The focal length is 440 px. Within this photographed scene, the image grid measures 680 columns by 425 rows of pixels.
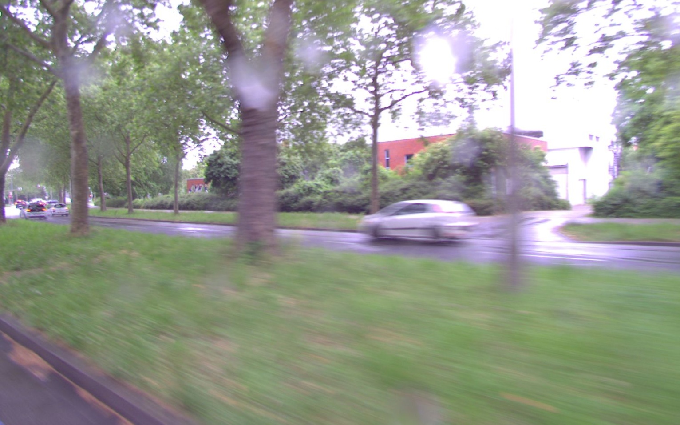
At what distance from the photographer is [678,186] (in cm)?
2047

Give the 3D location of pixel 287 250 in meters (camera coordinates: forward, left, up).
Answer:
(8.11, 0.96, -0.67)

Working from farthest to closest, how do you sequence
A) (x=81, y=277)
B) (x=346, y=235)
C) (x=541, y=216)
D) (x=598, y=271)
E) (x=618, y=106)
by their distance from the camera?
(x=618, y=106)
(x=541, y=216)
(x=346, y=235)
(x=81, y=277)
(x=598, y=271)

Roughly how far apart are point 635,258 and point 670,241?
1.06m

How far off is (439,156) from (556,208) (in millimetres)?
9879

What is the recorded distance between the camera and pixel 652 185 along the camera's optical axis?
20.8m

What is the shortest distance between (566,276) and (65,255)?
11.9 metres

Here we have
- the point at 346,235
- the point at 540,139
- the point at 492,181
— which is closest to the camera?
the point at 346,235

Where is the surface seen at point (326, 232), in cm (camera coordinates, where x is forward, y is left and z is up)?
(2206, 67, -98)

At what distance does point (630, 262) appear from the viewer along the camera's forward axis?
11668 mm

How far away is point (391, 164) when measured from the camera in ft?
139

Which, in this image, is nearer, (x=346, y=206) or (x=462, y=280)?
(x=462, y=280)

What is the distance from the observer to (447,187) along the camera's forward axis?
108 feet

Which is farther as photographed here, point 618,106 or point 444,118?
point 618,106

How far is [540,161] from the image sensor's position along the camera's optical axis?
111 ft

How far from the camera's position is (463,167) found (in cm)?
2748

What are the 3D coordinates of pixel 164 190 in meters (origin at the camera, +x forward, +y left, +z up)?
(79.17, 31.61, 3.91)

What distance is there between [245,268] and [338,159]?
3711 centimetres

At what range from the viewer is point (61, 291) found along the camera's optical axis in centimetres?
727

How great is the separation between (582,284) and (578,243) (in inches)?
417

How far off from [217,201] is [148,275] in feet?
156

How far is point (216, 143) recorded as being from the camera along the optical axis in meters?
37.9

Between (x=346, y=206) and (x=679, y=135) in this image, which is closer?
(x=679, y=135)
